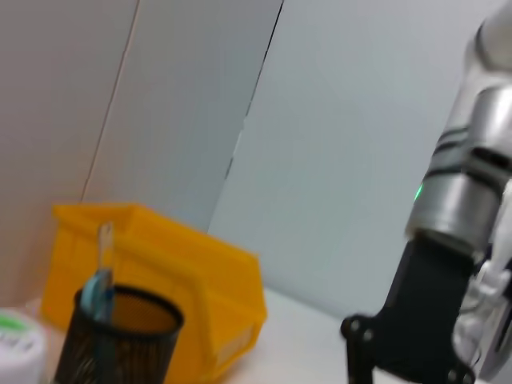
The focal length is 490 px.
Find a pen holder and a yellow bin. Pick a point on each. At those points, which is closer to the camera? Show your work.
Pen holder: at (126, 350), depth ≈ 33.0 cm
Yellow bin: at (230, 304), depth ≈ 56.5 cm
Depths: 33.0 < 56.5
Closer: pen holder
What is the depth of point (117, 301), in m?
0.40
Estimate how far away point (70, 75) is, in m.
0.49
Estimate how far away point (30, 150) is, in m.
0.48
